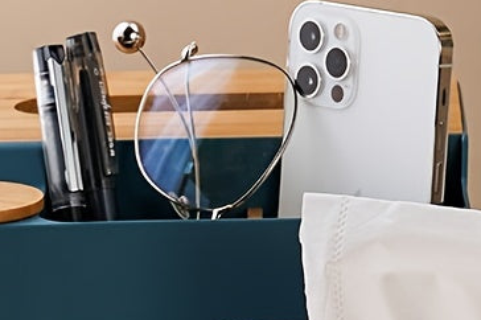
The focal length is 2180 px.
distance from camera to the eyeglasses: 39.5 inches
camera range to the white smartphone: 38.9 inches
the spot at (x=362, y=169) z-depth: 39.1 inches
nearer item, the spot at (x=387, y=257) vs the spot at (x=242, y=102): the spot at (x=387, y=257)
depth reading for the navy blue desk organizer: 36.9 inches
